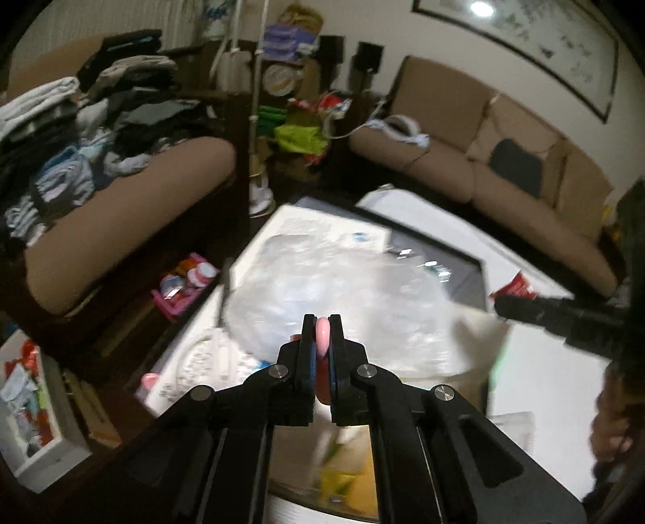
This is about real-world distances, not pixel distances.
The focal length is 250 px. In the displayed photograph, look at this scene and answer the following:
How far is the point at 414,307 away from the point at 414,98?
158.4cm

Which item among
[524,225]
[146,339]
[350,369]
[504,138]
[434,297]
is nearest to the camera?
[350,369]

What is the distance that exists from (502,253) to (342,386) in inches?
25.81

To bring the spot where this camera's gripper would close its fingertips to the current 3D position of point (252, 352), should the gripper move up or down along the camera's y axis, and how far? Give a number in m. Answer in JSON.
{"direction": "down", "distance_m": 0.030}

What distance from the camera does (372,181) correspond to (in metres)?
1.14

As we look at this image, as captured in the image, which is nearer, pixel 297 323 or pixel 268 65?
pixel 297 323

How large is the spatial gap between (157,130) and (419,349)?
78.0 centimetres

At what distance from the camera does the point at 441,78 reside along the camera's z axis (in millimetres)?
1115

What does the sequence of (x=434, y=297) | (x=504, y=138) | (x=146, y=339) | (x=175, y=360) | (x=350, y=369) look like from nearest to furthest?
1. (x=350, y=369)
2. (x=175, y=360)
3. (x=434, y=297)
4. (x=146, y=339)
5. (x=504, y=138)

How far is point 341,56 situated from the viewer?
1.30m

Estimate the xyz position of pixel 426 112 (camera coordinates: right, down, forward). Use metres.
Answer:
(0.665, -0.918, 1.251)

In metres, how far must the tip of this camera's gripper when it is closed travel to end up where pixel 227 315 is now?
0.07

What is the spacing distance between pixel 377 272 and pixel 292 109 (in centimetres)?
132.0

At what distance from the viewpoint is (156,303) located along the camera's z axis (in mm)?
646

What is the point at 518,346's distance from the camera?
0.34 metres

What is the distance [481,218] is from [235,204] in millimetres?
1050

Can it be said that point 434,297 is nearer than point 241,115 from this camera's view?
Yes

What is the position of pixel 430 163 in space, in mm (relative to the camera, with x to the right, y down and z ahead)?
(484, -423, 955)

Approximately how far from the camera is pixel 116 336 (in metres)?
0.55

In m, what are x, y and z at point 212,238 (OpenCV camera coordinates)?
(-0.373, -0.074, 0.811)

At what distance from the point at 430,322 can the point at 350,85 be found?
1895 mm

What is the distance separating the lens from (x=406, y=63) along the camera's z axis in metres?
1.19

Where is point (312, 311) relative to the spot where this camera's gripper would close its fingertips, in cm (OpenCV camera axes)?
(-0.5, 0.2, 4.6)

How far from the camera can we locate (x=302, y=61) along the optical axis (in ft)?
4.14

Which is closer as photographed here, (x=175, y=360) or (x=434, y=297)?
(x=175, y=360)

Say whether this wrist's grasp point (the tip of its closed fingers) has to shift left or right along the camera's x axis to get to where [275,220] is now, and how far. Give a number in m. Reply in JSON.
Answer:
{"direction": "left", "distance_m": 0.051}

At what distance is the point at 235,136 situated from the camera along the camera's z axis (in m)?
0.71
